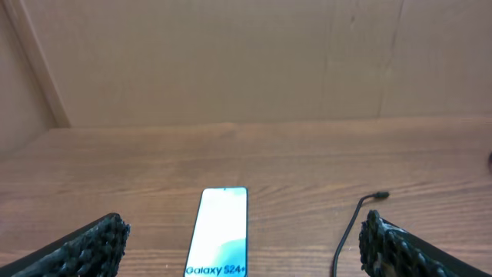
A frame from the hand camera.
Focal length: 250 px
In the image from the wrist camera, what shift lines the gripper up on the phone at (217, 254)? Answer in a sentence.
In the plane at right angles to the fingers, the tool must move to align with the phone by 0.035m to the left and 0.193m down.

what's the forward distance to the phone from the fingertips along the gripper's pointing direction
Answer in a sentence.
Looking down the gripper's axis, the fingertips are behind the phone by 0.144m.

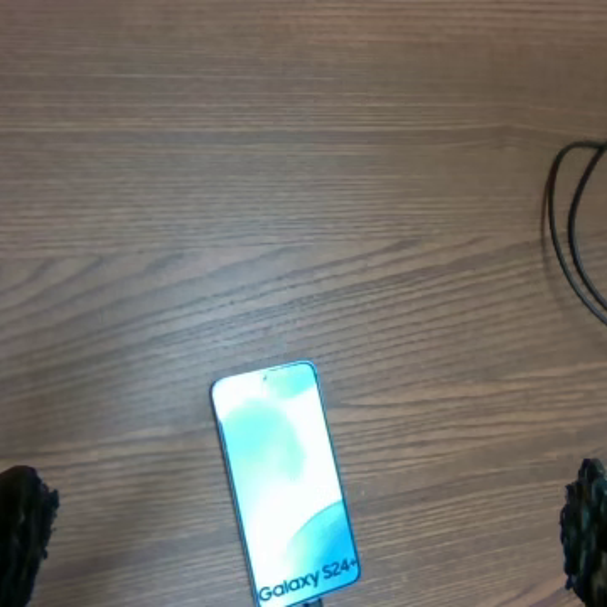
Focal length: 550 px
what's the forward distance to the phone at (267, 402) from the fingertips along the gripper's pointing direction
Answer in a sentence.
Looking down the gripper's axis, the fingertips are behind the phone by 0.241m.

